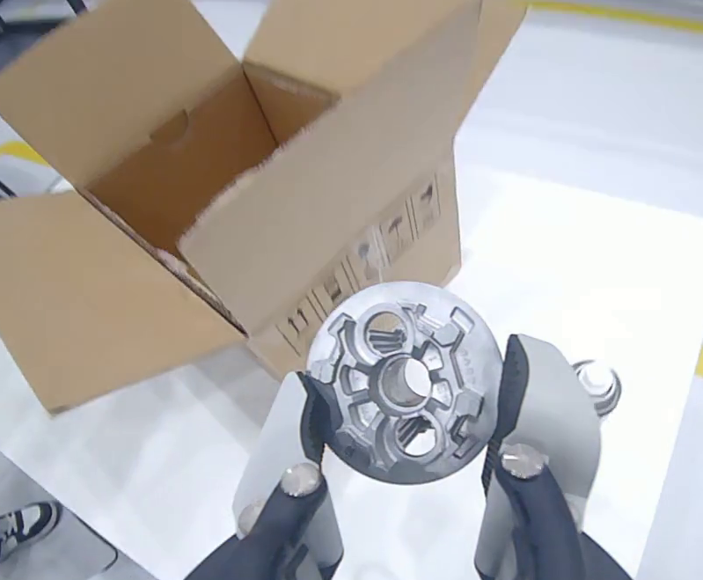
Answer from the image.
1. Depth reading at point <473, 491>?
34.8 centimetres
2. Pick the nearer of point <649, 16> and point <274, 143>.
Point <274, 143>
3. depth from camera for point <465, 267>
48.7 centimetres
